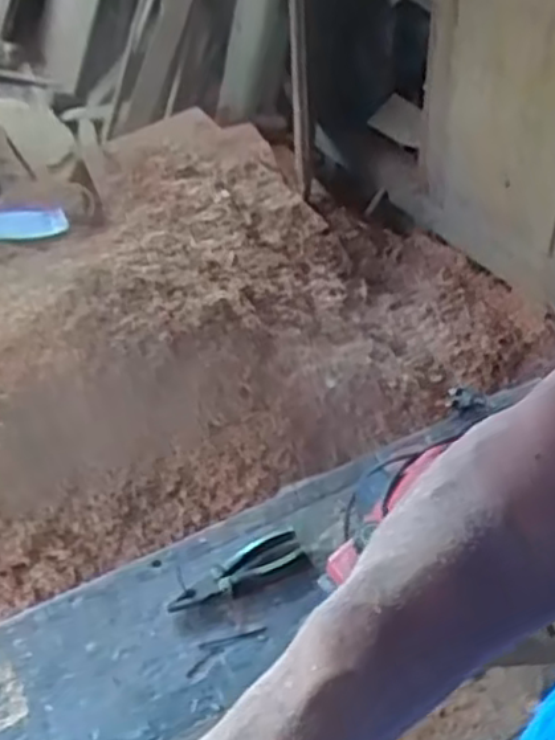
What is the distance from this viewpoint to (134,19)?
230.8cm

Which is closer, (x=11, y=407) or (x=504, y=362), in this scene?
(x=11, y=407)

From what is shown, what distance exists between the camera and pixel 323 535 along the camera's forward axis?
1.085 meters

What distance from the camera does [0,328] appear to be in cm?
151.0

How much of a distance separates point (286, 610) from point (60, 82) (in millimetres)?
2153

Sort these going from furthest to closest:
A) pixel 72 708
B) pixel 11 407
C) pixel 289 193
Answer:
pixel 289 193 > pixel 11 407 > pixel 72 708

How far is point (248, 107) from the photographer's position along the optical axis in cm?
232.8

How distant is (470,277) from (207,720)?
1.240 meters

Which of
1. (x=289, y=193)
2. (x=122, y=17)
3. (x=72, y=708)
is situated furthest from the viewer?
(x=122, y=17)

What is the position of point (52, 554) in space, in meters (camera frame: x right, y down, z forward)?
(-0.358, 0.294, 1.397)

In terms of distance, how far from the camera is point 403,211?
2.100 meters

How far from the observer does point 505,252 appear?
1841mm

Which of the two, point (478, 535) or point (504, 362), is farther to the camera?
point (504, 362)

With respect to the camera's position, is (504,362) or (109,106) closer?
(504,362)

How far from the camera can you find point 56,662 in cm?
98.8

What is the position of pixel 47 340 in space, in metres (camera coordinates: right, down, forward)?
(-0.376, -0.045, 1.472)

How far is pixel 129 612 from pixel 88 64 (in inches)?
77.41

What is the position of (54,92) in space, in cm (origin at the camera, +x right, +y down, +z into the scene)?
(-66.3, -82.5, 277.0)

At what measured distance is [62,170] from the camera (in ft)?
7.642

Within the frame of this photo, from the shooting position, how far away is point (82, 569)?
4.607 ft

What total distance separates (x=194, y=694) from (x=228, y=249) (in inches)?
40.33

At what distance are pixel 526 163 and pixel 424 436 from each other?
756 millimetres

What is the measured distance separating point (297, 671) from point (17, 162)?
7.889 feet
